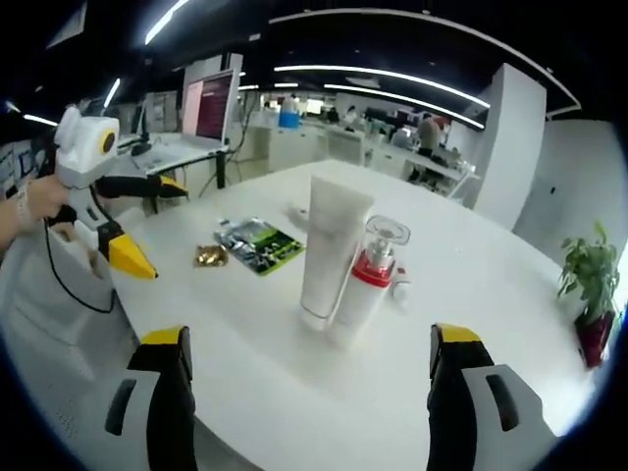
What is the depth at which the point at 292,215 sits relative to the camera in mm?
517

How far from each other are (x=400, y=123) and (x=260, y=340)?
5.306m

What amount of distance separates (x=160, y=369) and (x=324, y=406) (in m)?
0.187

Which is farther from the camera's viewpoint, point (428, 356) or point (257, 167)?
point (257, 167)

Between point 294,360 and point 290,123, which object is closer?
point 294,360

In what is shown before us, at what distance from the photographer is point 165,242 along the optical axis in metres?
0.358

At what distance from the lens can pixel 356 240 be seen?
0.587ft

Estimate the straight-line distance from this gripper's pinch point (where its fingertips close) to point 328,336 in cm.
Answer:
14.5

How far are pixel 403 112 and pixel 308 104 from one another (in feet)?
8.102

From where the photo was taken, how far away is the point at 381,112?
4.299 meters

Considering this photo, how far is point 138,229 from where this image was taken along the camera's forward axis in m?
0.379

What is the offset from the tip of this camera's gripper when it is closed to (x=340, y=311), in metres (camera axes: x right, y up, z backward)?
(0.021, -0.026, -0.087)

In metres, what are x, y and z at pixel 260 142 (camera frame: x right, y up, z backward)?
(-0.880, 1.681, -3.367)

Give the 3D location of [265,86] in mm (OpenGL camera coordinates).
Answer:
(-1158, 3911, -4299)

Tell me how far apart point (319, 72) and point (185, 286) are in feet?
19.485

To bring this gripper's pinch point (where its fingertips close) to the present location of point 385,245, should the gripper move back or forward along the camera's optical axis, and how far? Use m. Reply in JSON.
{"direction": "forward", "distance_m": 0.040}

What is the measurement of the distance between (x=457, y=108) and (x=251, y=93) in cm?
520.0

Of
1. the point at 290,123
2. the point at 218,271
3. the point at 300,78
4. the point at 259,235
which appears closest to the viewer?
the point at 218,271

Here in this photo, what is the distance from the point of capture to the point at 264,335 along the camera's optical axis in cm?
24.1

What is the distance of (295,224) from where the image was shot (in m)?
0.482

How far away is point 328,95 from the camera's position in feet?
15.145

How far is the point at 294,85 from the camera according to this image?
14.586ft

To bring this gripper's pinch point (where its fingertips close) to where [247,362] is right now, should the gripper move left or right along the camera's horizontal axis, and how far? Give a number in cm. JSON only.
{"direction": "left", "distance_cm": 8.4}

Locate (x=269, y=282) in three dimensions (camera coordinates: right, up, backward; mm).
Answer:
(-64, -71, -321)

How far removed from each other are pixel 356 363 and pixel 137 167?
0.659m

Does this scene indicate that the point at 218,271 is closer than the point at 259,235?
Yes

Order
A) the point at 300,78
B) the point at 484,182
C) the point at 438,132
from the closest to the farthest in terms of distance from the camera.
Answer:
the point at 484,182 → the point at 438,132 → the point at 300,78
